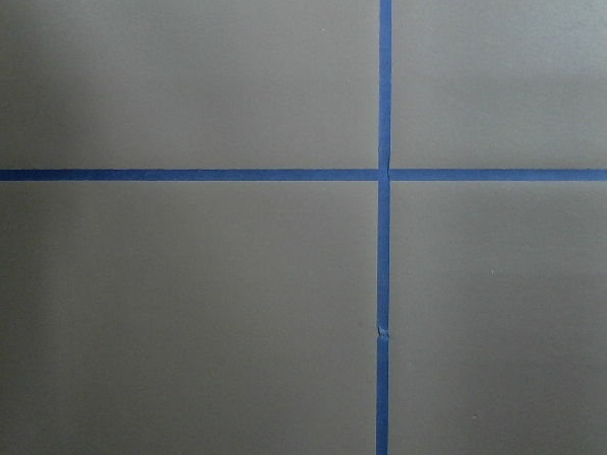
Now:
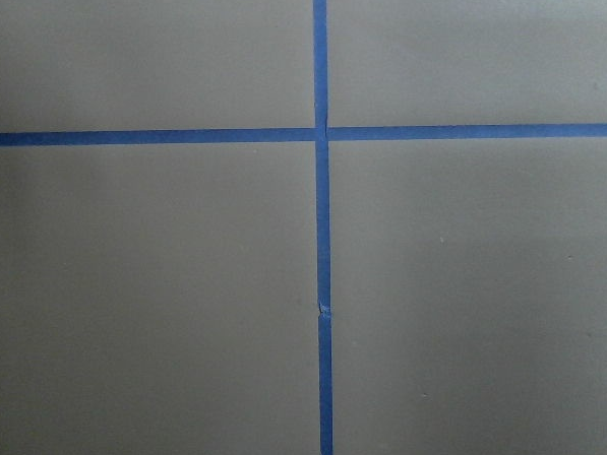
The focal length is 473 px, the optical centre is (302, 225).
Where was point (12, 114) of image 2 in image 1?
[121, 153]
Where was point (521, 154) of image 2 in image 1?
[566, 196]
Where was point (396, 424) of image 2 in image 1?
[447, 442]
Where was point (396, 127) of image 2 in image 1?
[451, 169]
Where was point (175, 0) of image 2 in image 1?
[261, 60]
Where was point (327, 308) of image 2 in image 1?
[385, 330]
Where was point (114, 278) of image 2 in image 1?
[198, 296]
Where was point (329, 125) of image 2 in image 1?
[391, 167]
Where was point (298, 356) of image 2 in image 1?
[358, 374]
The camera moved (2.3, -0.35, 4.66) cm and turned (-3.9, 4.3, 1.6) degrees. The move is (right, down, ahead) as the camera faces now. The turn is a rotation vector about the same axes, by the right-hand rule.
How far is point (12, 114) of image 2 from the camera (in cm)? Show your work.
Match in image 1: (121, 153)
Lens distortion: small
Corrected for the turn = (121, 153) rotated by (3.9, -4.3, -1.6) degrees = (74, 123)
Parallax in x = 74 - 12 = 62 px
Pixels from centre = 74 - 302 = -228 px
Depth = (focal length * move right - pixels from centre * move ahead) / parallax = (473 * 2.3 - (-228) * 4.66) / 62 = (1087.9 - (-1062.48)) / 62 = 2150.38 / 62 = 34.7 cm
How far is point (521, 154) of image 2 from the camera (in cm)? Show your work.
Match in image 1: (566, 196)
Lens distortion: small
Corrected for the turn = (566, 196) rotated by (3.9, -4.3, -1.6) degrees = (522, 159)
Parallax in y = 159 - 154 = 5 px, too small to triangulate
Depth by eye: about 35.3 cm
